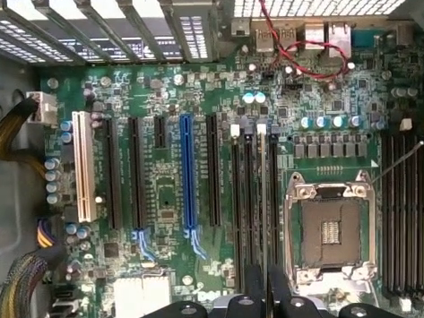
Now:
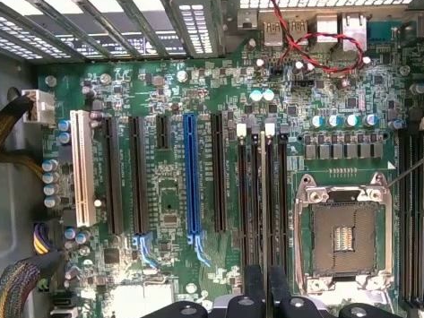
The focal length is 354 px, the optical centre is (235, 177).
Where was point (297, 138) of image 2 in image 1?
[286, 138]
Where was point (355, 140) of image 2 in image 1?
[341, 140]
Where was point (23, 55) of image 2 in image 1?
[27, 59]
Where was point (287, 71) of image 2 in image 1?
[277, 75]
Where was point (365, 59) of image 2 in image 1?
[350, 65]
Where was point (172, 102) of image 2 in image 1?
[169, 104]
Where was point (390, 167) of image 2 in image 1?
[373, 165]
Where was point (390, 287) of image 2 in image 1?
[373, 278]
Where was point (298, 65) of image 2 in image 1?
[288, 70]
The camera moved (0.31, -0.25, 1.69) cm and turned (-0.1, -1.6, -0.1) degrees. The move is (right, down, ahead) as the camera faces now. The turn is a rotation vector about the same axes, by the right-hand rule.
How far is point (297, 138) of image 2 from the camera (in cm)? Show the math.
Same point in image 1: (286, 138)
Lens distortion: small
Corrected for the turn = (286, 138) rotated by (0.1, 1.6, 0.1) degrees = (296, 137)
Shift in x = 296 - 297 = -1 px, too small to triangulate
Estimated depth: about 27.4 cm
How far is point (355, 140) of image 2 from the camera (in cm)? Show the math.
Same point in image 1: (341, 140)
Lens distortion: small
Corrected for the turn = (341, 140) rotated by (0.1, 1.6, 0.1) degrees = (352, 139)
Shift in x = 352 - 355 = -3 px, too small to triangulate
Estimated depth: about 27.4 cm
